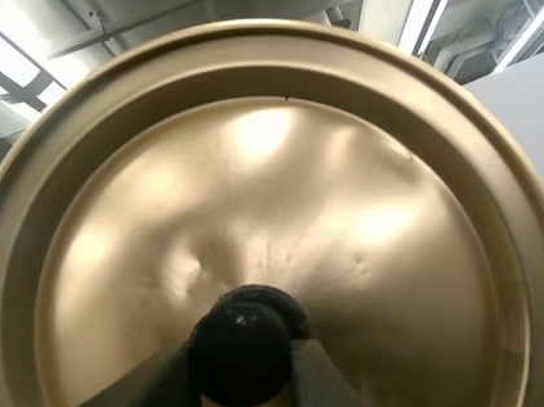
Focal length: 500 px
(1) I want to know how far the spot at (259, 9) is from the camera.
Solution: Somewhere near 2.377 m.
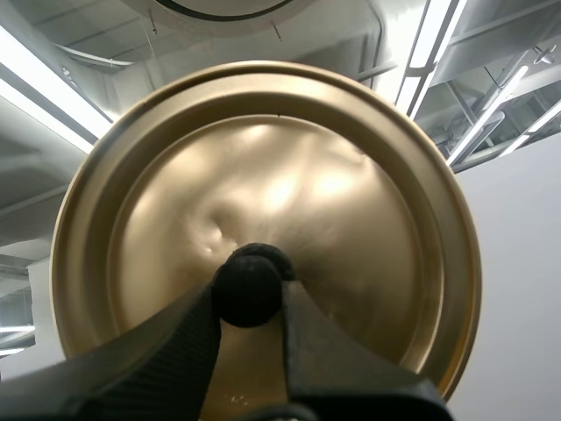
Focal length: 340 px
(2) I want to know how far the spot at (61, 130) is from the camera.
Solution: Somewhere near 1.695 m.
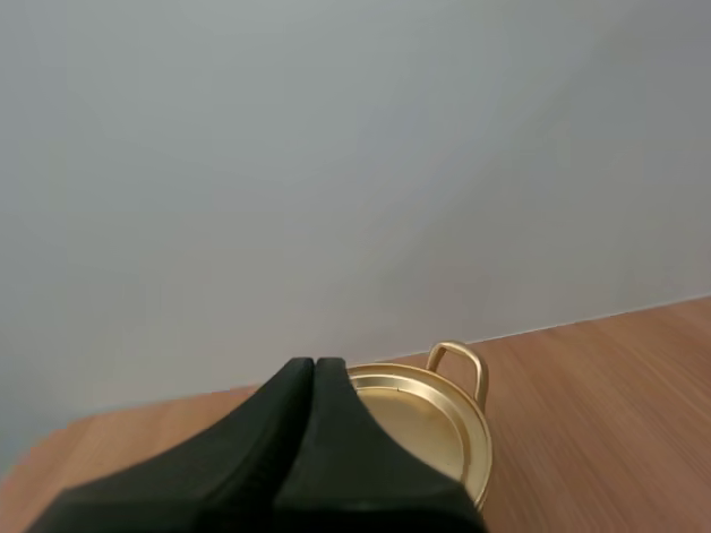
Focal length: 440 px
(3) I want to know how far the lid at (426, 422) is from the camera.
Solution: Somewhere near 0.289 m.
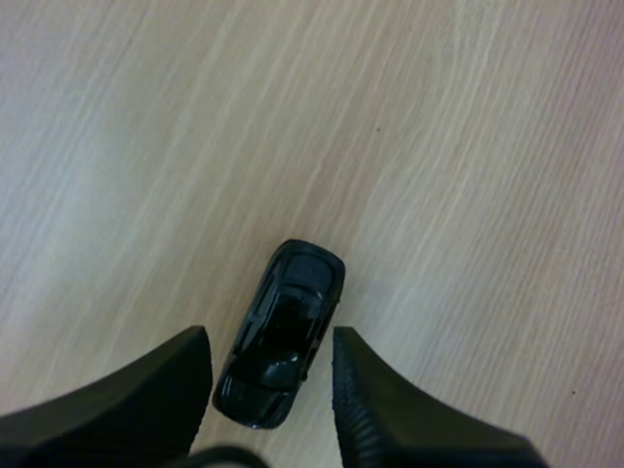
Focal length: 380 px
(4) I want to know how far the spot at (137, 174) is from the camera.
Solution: Somewhere near 0.139 m.
